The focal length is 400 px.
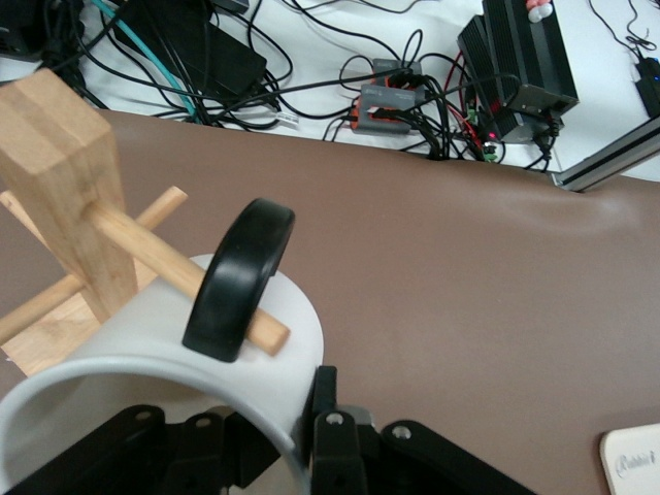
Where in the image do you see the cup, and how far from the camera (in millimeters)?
(155, 330), 115 millimeters

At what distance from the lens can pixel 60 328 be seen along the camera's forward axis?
0.374 metres

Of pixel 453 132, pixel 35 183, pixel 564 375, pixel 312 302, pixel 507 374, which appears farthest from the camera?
pixel 453 132

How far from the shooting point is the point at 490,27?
2.341ft

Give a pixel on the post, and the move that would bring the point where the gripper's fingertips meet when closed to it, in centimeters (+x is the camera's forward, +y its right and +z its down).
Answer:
[62,174], offset (-5.4, -6.5, -8.4)

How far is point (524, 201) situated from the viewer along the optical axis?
0.686 metres

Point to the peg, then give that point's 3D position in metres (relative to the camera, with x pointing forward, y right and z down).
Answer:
(155, 263), at (0.135, -0.060, 0.004)

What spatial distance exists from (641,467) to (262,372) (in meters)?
0.712

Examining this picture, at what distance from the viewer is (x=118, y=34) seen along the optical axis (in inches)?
19.66

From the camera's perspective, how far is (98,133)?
0.373 ft

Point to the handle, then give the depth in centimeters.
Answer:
(238, 278), 11.0 centimeters

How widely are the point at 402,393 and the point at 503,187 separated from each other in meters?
0.400

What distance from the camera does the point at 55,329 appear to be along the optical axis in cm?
37.2

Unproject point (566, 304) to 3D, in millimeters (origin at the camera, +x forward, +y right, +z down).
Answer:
(640, 376, 85)

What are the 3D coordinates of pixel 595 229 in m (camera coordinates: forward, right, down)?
(0.730, 0.483, -0.041)

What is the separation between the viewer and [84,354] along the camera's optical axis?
4.09 inches

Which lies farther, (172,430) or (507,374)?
(507,374)

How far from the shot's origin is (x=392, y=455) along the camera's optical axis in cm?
10.6

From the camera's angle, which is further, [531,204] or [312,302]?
[531,204]

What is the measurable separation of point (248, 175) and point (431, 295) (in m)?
0.293

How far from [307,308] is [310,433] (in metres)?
0.054
